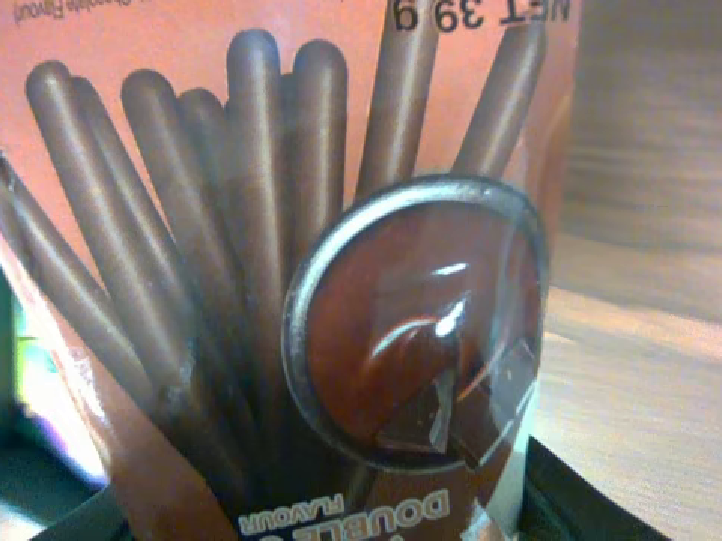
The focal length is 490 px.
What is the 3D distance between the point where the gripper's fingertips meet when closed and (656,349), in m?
0.180

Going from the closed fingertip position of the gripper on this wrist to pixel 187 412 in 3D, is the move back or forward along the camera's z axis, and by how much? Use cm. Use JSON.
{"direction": "back", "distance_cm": 3.6}

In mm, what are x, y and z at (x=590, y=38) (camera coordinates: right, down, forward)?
(100, -102, 216)

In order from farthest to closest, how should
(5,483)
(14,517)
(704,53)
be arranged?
(14,517), (5,483), (704,53)

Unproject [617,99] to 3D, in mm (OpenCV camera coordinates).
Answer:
(111, -74, 214)

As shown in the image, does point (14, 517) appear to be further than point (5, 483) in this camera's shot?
Yes

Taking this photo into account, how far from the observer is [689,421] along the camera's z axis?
0.214m

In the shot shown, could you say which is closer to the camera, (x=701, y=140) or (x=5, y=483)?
(x=701, y=140)

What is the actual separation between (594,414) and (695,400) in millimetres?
40

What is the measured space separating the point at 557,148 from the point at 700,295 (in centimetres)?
8.6

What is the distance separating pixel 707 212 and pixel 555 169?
0.063m

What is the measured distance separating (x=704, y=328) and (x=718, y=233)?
1.58 inches

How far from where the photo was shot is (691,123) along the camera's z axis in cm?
20.7

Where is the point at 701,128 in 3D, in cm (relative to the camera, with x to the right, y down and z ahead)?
(14.1, -5.9, 20.6)

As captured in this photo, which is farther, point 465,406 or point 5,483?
point 5,483

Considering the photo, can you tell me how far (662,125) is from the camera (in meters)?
0.210

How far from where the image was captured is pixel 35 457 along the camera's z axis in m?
0.254

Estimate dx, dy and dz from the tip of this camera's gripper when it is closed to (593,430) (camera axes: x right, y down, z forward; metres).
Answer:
(0.110, 0.038, 0.131)

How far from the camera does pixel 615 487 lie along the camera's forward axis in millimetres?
224

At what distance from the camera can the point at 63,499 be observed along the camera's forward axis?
25.1 centimetres

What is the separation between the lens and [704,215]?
8.20 inches

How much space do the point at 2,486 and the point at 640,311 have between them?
1.055 feet

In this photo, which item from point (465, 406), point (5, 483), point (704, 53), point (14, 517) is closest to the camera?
point (465, 406)

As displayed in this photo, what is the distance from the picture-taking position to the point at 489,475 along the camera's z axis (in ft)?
0.211

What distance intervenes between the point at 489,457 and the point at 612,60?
0.690 feet

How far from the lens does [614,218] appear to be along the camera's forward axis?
8.57 inches

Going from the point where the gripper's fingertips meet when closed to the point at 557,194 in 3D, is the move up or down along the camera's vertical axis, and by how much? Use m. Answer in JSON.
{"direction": "up", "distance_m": 0.069}
